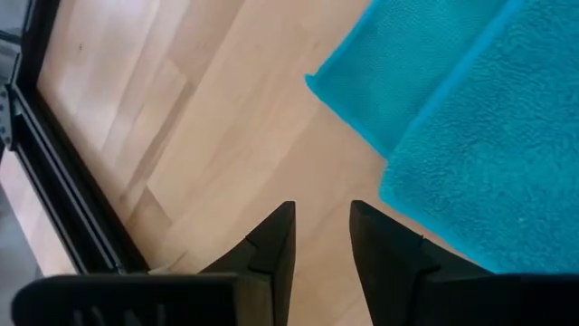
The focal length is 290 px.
### In this image, how far are the gripper's fingertips from the towel near 401,51?
A: 52 mm
B: 101 mm
C: 196 mm
D: 379 mm
B

